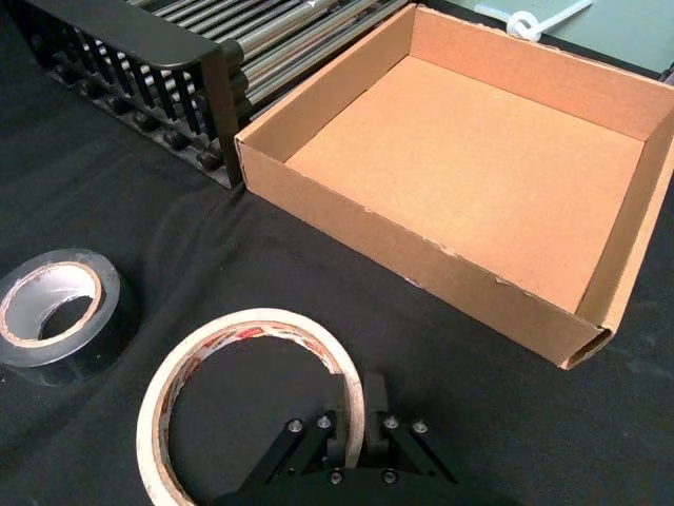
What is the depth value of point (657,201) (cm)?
19.4 centimetres
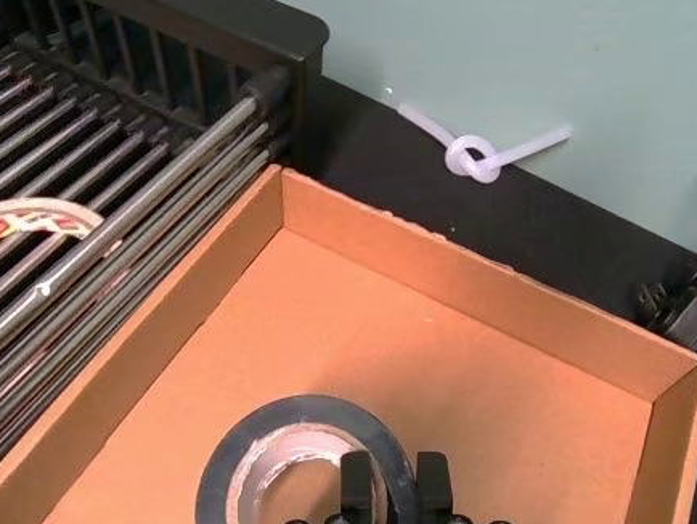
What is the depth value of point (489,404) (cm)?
26.0 centimetres
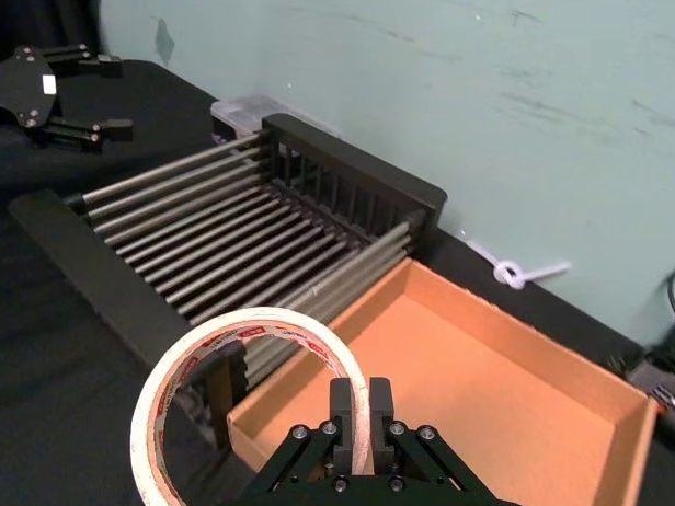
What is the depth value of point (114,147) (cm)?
55.4 centimetres
